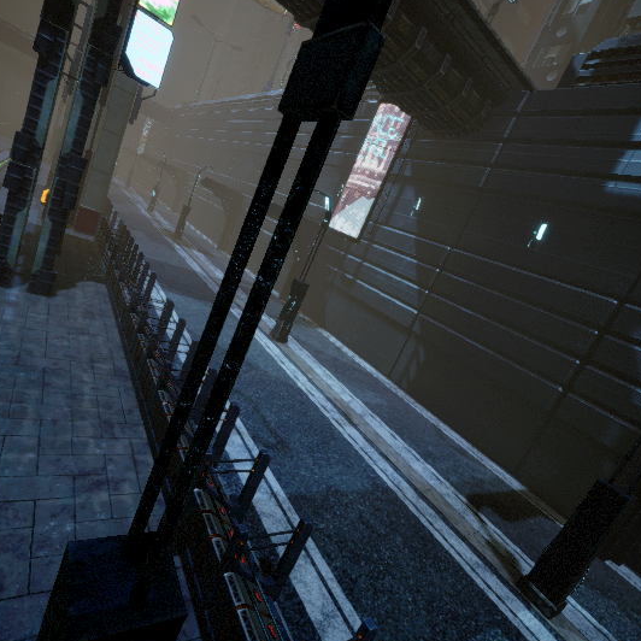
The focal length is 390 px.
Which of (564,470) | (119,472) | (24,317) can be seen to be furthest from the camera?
(564,470)

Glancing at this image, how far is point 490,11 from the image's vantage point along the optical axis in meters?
20.3

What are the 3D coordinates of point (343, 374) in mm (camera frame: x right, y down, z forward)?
(863, 2054, 14571)

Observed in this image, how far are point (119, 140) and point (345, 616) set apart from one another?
1973cm

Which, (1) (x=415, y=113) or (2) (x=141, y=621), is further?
(1) (x=415, y=113)

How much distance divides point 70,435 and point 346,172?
19.8 metres

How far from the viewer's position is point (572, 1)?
85.0 ft

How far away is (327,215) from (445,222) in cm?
528

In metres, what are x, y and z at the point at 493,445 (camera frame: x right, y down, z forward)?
(5.64, 4.11, 12.69)

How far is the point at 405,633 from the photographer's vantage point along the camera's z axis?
5050mm

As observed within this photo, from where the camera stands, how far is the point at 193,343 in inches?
314

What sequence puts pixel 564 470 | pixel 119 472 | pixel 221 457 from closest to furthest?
pixel 119 472 → pixel 221 457 → pixel 564 470

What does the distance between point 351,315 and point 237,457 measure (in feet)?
42.2

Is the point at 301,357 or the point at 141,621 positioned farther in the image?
the point at 301,357

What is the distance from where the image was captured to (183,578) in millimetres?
4438

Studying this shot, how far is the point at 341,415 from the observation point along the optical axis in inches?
432

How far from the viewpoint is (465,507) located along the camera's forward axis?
29.2ft

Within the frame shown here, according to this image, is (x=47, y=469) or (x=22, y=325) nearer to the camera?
(x=47, y=469)

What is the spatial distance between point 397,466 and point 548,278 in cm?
785

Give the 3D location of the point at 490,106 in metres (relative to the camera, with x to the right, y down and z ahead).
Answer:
(6.48, -8.15, 15.19)

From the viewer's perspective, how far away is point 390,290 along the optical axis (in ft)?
56.7

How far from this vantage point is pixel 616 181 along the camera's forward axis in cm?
1159

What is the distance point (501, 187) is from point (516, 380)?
6.96 m
